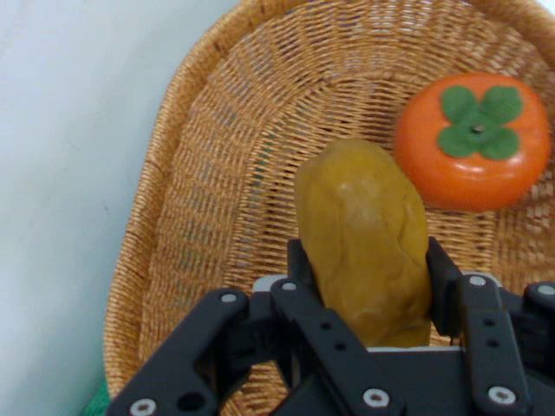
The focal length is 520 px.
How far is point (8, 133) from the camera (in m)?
0.41
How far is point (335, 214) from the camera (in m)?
0.17
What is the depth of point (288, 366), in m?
0.15
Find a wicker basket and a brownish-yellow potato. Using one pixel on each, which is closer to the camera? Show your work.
Wicker basket: at (290, 77), depth ≈ 39.1 cm
Brownish-yellow potato: at (361, 216), depth ≈ 16.6 cm
Depths: 16.6 < 39.1
Answer: brownish-yellow potato
